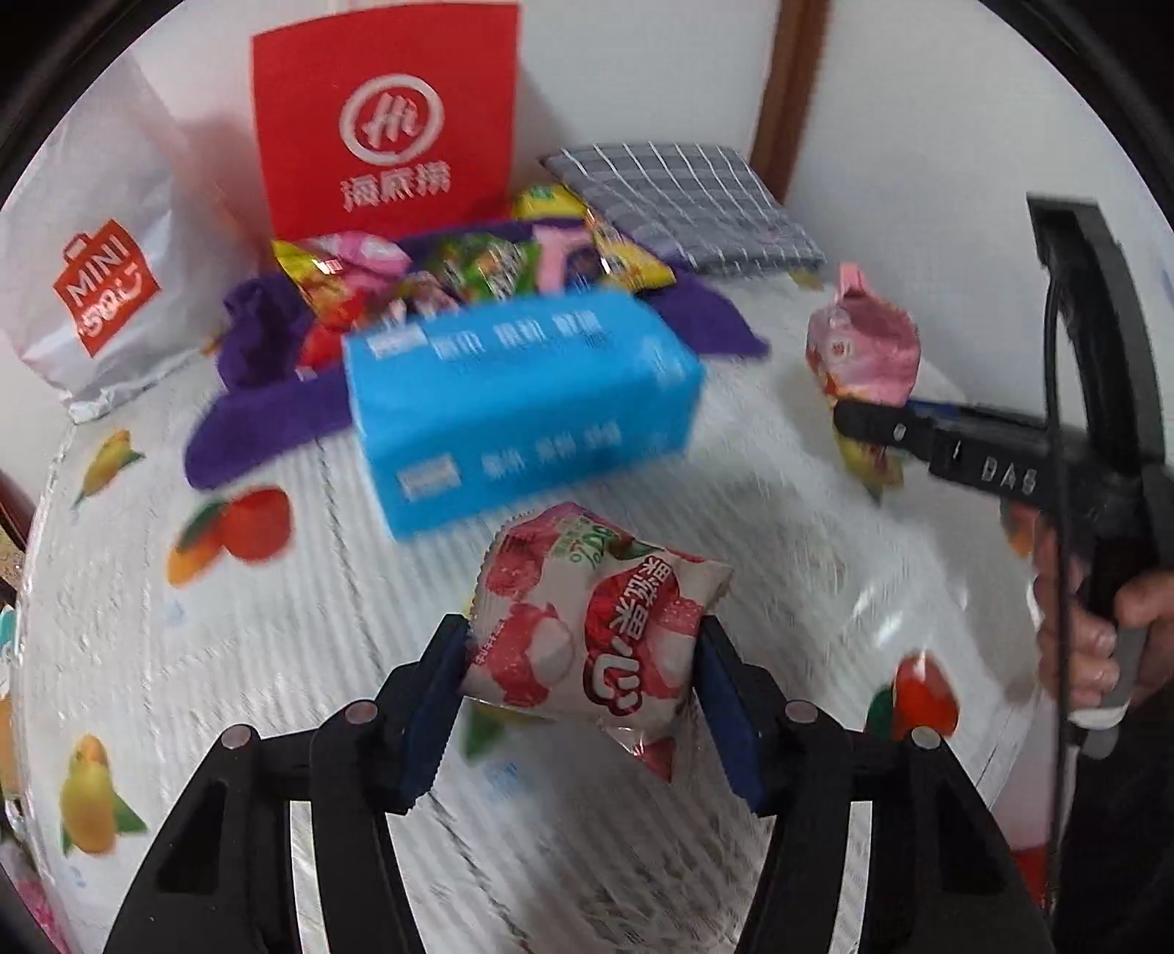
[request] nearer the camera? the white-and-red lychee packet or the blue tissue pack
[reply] the white-and-red lychee packet
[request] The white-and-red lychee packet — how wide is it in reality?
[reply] 5.5 cm
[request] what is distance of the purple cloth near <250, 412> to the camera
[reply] 18.4 cm
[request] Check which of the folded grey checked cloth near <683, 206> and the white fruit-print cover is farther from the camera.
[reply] the folded grey checked cloth
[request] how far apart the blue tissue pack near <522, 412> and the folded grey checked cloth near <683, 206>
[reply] 43.2 cm
